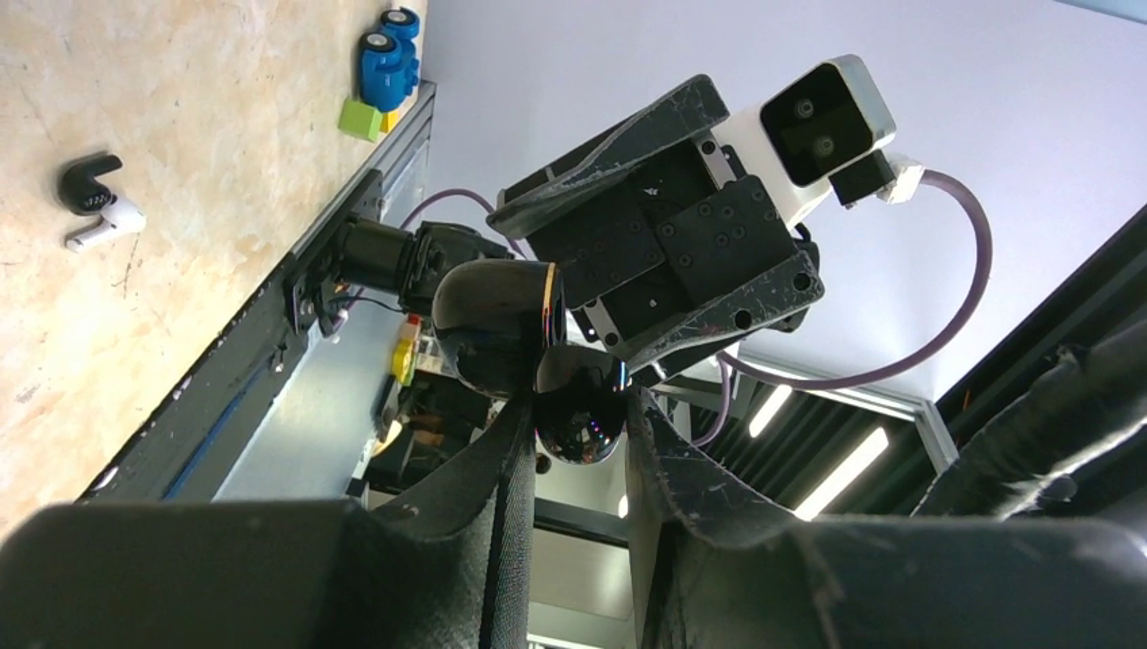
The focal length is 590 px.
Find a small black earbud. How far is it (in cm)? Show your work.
Position in the image: (85, 195)
Edges: (79, 214), (95, 155)
Apparent span = √((95 - 79)² + (214 - 155)²) = 61 px
True span ≈ 2.4 cm
Depth = focal length × true span / apparent span = 590 × 2.4 / 61 = 23.2 cm
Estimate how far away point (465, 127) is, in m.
0.79
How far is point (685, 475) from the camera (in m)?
0.09
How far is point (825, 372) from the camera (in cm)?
101.9
